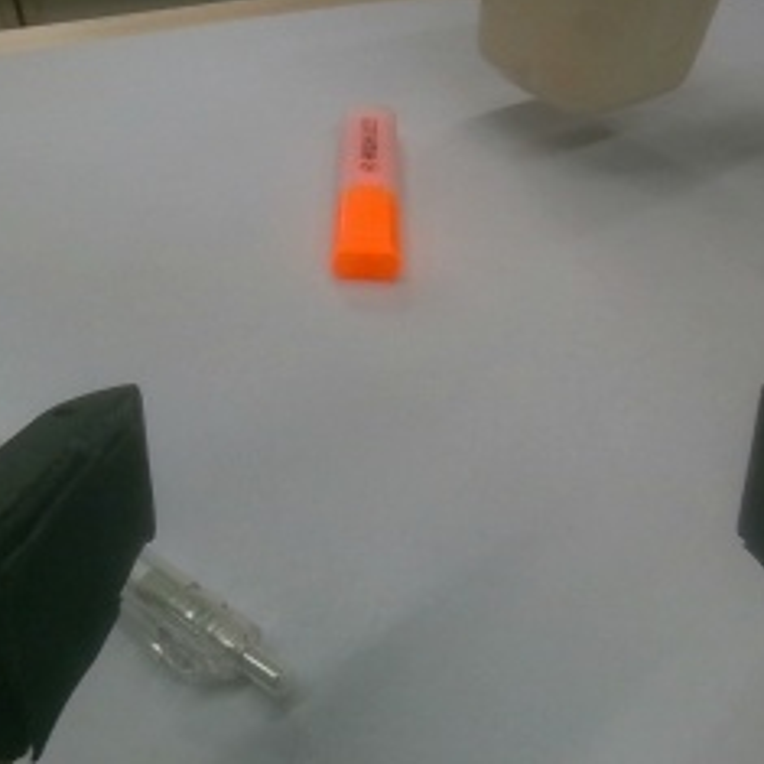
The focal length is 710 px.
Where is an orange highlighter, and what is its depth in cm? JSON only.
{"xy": [368, 160], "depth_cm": 28.2}
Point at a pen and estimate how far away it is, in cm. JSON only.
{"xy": [203, 638], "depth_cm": 15.0}
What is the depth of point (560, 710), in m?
0.15
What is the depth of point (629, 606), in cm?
16.4
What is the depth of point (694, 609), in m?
0.17
